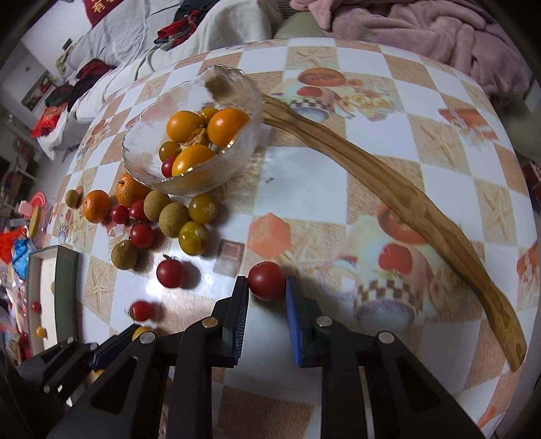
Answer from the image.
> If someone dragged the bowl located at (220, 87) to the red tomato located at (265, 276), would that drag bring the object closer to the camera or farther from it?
Closer
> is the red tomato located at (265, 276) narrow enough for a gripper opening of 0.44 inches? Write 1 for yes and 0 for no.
0
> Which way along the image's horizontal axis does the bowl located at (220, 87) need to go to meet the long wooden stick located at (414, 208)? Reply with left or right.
Right
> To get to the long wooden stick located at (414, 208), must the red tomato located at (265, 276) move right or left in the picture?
Right
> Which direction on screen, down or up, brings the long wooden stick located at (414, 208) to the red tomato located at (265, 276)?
Down
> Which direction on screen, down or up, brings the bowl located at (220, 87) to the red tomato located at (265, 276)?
Down
